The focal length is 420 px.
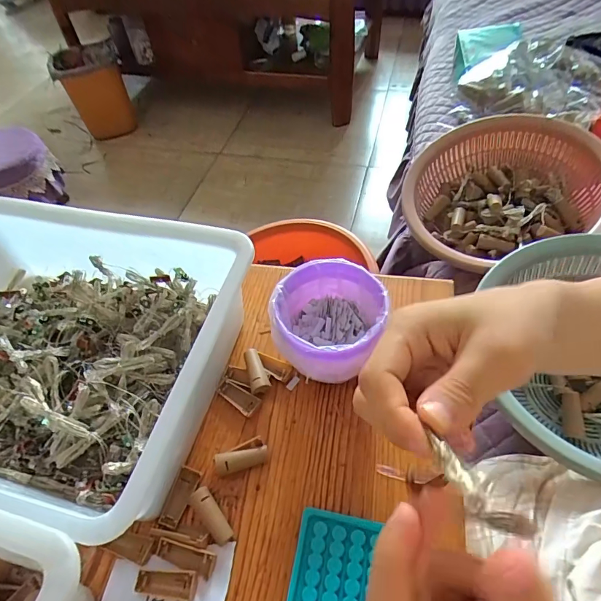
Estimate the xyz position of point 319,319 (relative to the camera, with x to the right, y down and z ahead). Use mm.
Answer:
(20, 20, 444)

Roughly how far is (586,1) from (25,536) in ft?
5.066

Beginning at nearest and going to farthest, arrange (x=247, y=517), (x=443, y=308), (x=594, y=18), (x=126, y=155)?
(x=443, y=308)
(x=247, y=517)
(x=594, y=18)
(x=126, y=155)

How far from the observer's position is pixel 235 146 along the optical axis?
1.620 m

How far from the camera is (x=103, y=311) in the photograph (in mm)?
441

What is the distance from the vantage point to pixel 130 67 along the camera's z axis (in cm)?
172.2

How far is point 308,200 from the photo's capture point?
1410 mm

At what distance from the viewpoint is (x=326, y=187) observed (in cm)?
144.7

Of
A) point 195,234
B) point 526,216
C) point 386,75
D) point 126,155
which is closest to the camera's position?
point 195,234

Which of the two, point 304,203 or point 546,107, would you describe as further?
point 304,203

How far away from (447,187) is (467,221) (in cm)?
7.2

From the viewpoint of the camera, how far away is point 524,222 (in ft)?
1.978

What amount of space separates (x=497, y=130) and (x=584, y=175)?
14.3 centimetres

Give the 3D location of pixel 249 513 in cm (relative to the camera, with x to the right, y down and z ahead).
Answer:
(-4.5, 19.1, 37.2)

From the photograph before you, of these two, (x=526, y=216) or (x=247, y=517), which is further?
(x=526, y=216)

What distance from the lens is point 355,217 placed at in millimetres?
1372

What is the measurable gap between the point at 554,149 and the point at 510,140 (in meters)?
0.065

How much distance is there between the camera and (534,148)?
2.147 feet

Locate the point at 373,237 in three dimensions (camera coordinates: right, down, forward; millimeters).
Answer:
(231, -201, 1329)

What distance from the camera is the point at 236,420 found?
418mm

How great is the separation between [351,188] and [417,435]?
1.371 metres

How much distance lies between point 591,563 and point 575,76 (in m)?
0.777

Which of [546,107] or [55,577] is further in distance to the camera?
[546,107]
